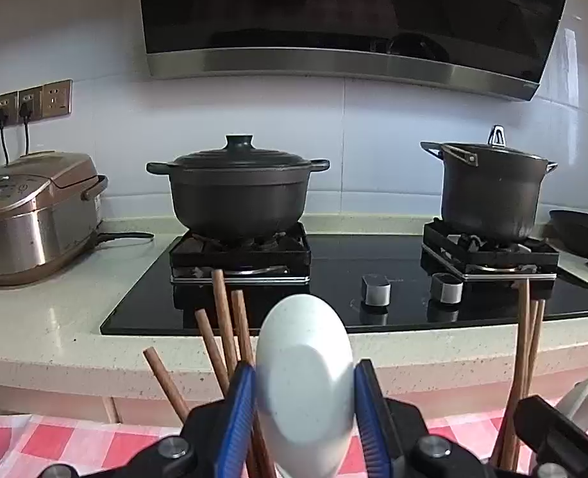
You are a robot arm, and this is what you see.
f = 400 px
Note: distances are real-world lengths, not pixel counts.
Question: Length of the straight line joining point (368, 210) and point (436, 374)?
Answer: 0.618 meters

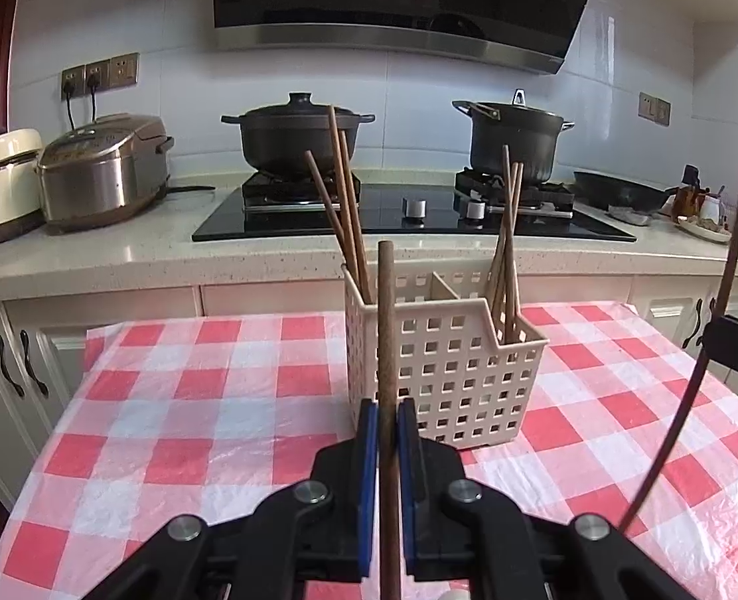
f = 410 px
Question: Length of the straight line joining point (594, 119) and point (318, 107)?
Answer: 0.933 meters

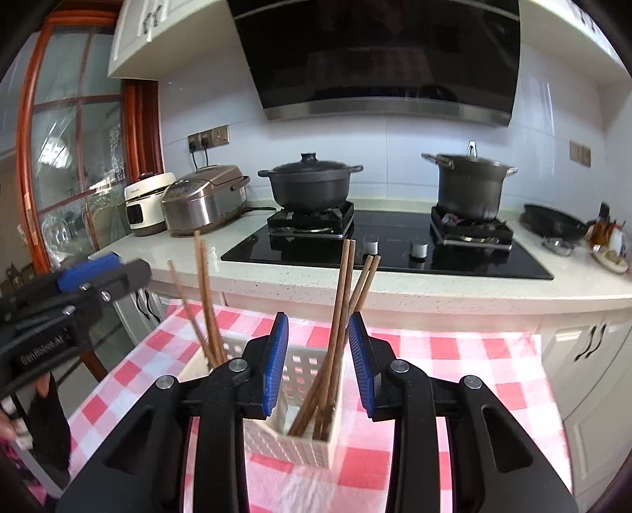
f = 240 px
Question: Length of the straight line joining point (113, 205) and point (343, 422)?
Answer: 1.610 meters

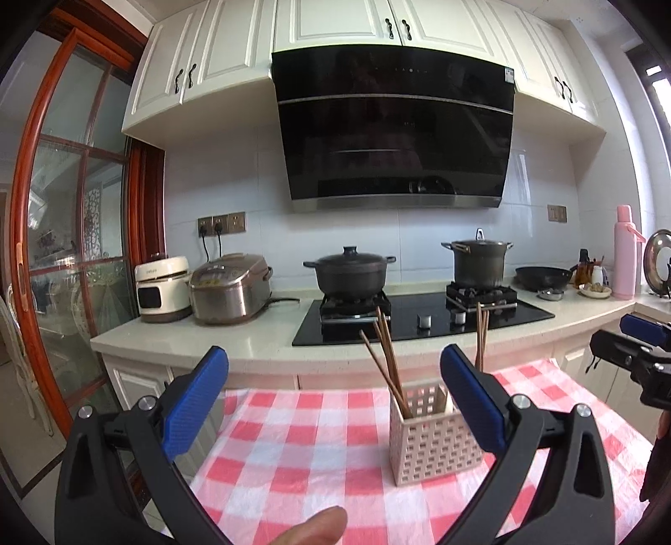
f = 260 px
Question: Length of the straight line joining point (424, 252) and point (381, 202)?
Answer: 0.306 meters

